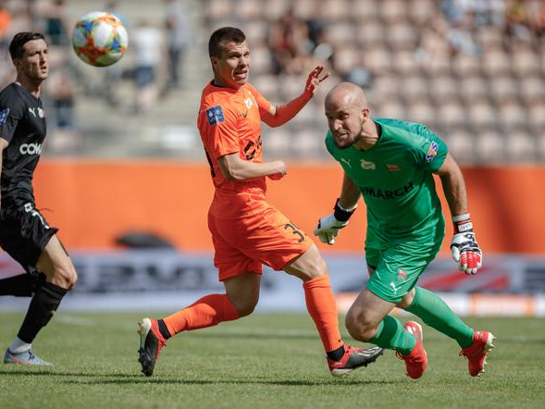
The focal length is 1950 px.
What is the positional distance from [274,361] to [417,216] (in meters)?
3.83

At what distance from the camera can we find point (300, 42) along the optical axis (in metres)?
40.9

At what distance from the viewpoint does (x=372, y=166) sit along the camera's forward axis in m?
13.8

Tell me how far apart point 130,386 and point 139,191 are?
18.2 meters

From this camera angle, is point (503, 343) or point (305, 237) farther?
point (503, 343)

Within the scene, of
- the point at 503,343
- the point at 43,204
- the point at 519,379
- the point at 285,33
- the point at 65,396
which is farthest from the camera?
the point at 285,33

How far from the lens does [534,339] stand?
2285cm

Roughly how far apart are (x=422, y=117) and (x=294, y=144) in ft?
16.2

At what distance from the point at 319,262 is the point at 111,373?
6.54ft

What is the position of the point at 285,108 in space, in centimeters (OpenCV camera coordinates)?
(10, -76, 1557)

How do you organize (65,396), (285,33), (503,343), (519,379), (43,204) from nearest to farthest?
(65,396), (519,379), (503,343), (43,204), (285,33)

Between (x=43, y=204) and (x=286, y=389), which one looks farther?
(x=43, y=204)

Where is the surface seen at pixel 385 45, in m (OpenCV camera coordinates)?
(2.52, -3.54, 43.54)

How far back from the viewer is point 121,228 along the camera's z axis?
103 feet

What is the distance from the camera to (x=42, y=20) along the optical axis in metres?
39.1

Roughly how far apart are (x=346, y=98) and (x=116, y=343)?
7.97m

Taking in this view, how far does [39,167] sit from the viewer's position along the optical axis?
100 ft

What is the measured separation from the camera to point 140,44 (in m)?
39.4

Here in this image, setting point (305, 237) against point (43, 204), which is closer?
point (305, 237)

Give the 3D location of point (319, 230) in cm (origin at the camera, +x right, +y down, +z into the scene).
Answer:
(37, 21, 1533)

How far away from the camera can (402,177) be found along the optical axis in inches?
543

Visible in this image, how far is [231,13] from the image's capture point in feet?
143

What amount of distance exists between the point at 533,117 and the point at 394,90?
304 cm
